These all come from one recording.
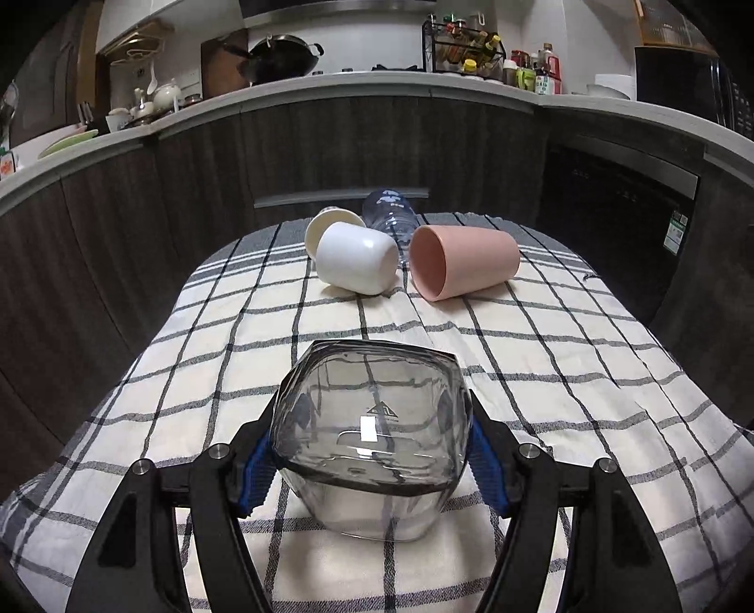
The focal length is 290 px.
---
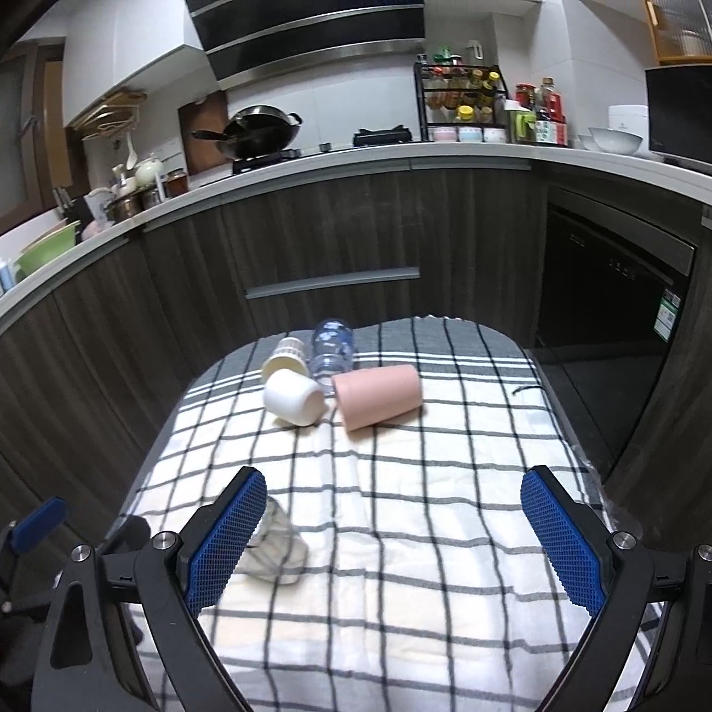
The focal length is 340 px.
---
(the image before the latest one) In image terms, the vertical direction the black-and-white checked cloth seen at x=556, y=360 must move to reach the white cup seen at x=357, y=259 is up.
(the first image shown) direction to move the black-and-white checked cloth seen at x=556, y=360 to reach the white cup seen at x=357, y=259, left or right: left
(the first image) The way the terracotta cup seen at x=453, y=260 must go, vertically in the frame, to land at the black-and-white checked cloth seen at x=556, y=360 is down.
